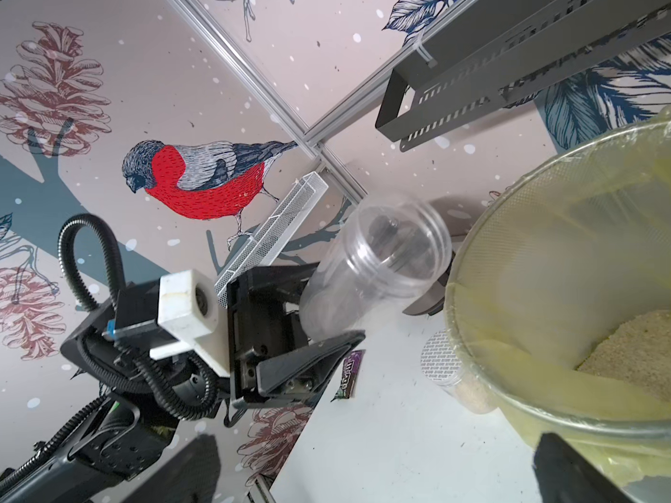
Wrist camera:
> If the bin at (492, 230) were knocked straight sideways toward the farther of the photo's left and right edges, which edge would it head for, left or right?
Left
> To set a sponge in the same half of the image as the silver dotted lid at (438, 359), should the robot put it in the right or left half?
Right
